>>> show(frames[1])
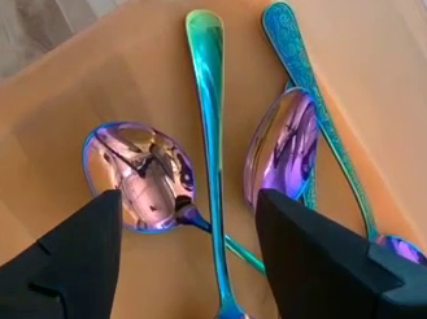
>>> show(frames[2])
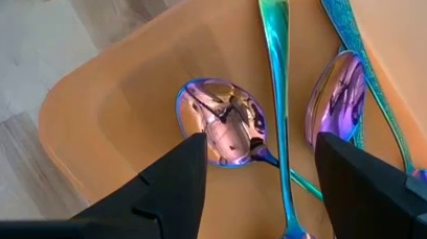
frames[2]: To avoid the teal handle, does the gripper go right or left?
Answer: left
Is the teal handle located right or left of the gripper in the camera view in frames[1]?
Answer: right
